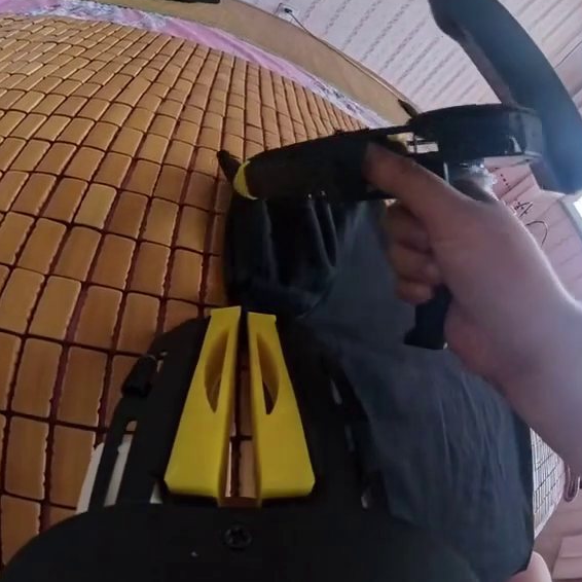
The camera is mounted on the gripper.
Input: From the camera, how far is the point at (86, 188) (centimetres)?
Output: The depth is 18.8cm.
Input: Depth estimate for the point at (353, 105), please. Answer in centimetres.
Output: Somewhere near 73.3cm.
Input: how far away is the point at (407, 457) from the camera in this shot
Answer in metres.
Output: Depth: 0.234m.
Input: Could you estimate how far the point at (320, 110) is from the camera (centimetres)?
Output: About 54.5cm from the camera.
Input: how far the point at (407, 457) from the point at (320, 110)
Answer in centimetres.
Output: The distance is about 61.5cm.
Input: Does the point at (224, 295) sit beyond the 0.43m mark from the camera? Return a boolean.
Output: false
